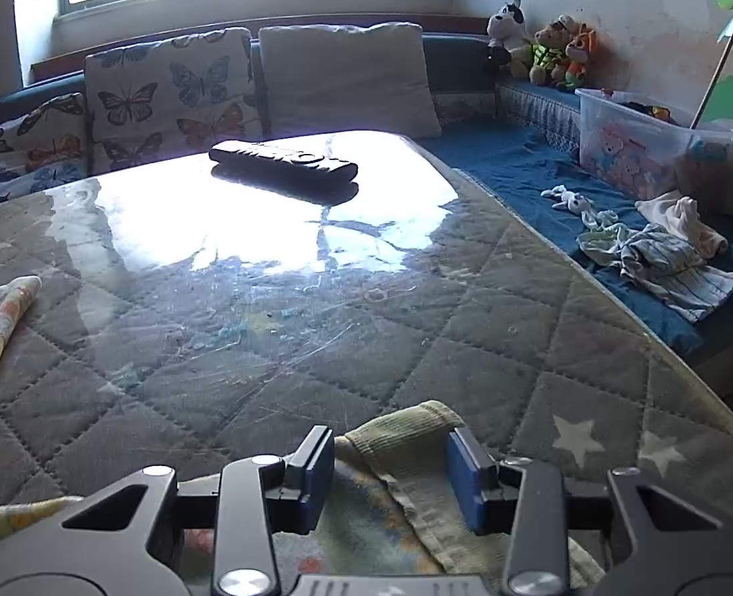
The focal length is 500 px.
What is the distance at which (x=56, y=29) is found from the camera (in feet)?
5.908

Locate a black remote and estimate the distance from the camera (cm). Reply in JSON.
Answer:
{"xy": [283, 165], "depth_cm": 41.9}

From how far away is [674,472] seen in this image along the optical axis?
0.514 feet

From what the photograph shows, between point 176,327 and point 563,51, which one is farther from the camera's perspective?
point 563,51

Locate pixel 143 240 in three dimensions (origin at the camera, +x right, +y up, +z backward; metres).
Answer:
(-0.159, 0.042, -0.328)

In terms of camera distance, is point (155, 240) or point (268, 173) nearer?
point (155, 240)

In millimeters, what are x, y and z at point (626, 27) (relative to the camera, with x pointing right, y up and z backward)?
(863, 935, -1330)

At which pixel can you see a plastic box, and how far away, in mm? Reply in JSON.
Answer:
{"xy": [644, 143], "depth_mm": 1104}

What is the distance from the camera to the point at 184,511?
8.4 centimetres

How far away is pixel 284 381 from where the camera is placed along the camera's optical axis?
209mm

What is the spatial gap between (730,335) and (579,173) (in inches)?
27.00

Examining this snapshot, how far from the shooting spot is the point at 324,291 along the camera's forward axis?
0.267m

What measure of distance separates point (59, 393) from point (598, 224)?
1.112 meters

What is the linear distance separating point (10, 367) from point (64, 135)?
1.639 meters

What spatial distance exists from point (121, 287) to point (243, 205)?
0.420ft

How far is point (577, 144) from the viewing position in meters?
1.446

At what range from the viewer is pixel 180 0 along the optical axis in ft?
6.542

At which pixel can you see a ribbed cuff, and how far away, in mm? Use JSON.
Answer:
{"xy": [409, 437], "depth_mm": 160}

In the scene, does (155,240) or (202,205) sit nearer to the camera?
(155,240)

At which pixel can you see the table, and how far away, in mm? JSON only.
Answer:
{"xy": [256, 324], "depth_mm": 243}

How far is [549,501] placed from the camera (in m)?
0.079
